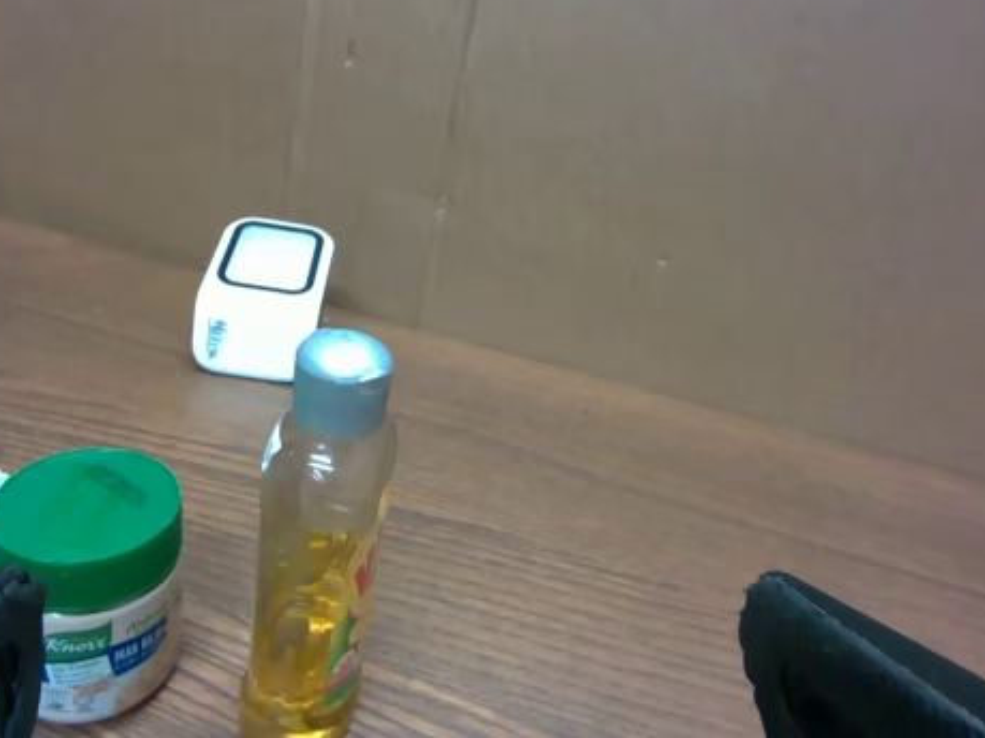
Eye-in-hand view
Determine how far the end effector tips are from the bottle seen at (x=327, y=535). Around 13.6 centimetres
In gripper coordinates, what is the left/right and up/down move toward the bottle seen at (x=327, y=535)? Left 2.7 centimetres, down 7.7 centimetres
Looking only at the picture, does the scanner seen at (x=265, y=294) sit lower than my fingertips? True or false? False
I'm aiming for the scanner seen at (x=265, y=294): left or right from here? Left
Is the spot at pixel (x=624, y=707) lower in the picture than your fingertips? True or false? True
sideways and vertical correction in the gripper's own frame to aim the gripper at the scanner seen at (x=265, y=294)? Left 10.9 centimetres, down 10.5 centimetres
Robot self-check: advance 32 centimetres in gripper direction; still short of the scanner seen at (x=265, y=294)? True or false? True
